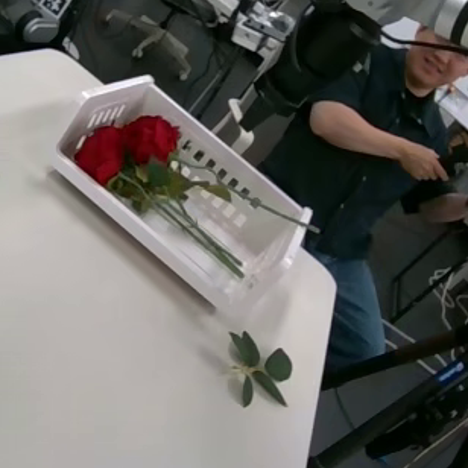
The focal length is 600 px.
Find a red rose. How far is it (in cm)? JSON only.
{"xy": [102, 154], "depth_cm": 83.0}
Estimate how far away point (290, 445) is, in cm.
71.3
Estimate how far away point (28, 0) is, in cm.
234.1
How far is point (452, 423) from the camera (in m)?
1.220
